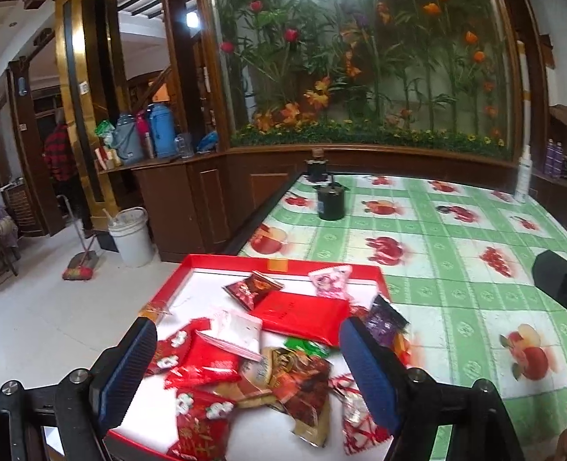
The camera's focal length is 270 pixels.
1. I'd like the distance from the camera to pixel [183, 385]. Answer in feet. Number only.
0.6
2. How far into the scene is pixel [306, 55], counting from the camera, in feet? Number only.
4.1
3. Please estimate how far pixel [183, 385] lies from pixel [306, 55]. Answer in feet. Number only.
5.0
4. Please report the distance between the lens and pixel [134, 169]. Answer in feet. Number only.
5.0
